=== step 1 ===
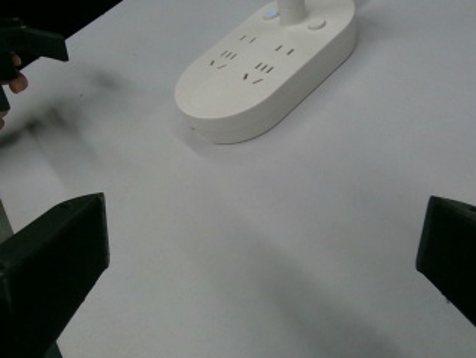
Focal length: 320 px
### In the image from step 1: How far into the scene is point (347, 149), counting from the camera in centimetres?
22.5 cm

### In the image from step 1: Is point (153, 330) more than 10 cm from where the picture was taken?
yep

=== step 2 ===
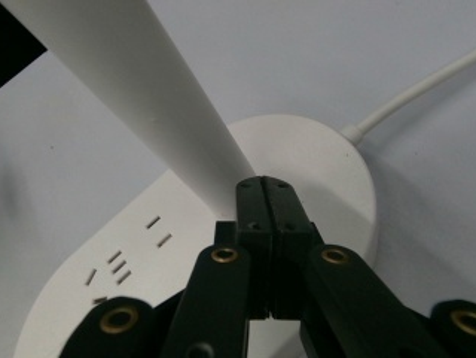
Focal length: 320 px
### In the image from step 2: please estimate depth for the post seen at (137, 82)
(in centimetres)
7.0 cm

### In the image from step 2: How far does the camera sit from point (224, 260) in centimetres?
6.7 cm

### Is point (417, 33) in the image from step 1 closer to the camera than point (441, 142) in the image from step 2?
nope

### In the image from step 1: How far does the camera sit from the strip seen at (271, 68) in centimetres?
25.4 cm

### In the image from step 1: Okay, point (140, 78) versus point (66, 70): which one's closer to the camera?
point (140, 78)

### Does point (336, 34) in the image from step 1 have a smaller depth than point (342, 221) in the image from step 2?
nope

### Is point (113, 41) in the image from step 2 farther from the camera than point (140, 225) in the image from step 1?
nope

